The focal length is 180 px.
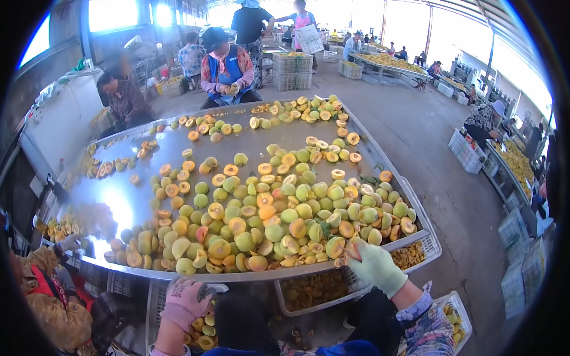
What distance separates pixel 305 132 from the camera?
38.95 inches

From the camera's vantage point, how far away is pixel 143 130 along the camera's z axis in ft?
3.50

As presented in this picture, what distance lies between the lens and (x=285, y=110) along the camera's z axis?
1065 mm

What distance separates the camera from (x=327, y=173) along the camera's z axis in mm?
766

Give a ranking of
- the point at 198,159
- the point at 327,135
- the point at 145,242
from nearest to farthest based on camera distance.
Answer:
1. the point at 145,242
2. the point at 198,159
3. the point at 327,135

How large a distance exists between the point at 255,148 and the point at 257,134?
13.4cm

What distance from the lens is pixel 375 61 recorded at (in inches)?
122.18

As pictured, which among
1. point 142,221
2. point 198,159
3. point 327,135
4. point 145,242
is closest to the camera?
point 145,242

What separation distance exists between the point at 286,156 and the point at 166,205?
551 mm

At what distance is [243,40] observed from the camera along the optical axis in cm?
199.9

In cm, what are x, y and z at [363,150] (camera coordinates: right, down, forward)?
(41.3, -14.3, 89.7)

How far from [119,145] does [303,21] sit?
3533 mm

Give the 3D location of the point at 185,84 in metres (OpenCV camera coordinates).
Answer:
(-1.774, -1.695, 2.645)

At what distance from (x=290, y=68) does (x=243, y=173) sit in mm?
2120

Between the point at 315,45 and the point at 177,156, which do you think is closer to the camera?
the point at 177,156

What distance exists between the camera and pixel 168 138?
981 mm

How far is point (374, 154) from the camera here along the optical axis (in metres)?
0.84

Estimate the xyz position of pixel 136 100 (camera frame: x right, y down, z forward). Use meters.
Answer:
(-1.309, -0.685, 1.124)

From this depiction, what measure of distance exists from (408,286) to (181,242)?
1.930ft

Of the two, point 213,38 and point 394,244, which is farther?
point 213,38

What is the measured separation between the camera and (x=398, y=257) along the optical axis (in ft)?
2.39

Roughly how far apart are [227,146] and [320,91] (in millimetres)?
2133
